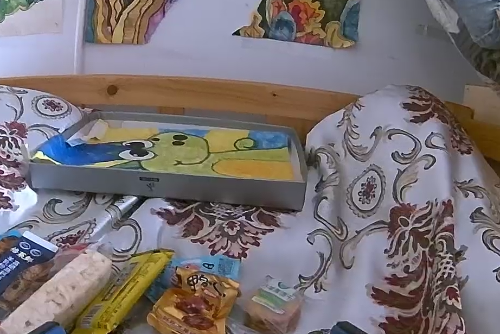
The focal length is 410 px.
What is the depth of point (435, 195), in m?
0.337
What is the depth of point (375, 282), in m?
0.329
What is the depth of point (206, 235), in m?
0.429
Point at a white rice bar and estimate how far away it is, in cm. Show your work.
Location: (79, 281)
Edge pixels: (41, 286), (72, 321)
Span in pixels = √((72 − 41)² + (321 − 286)²) = 47 px
Real span ≈ 3.8 cm
Depth = focal length × real span / span in pixels = 410 × 3.8 / 47 = 33.1 cm
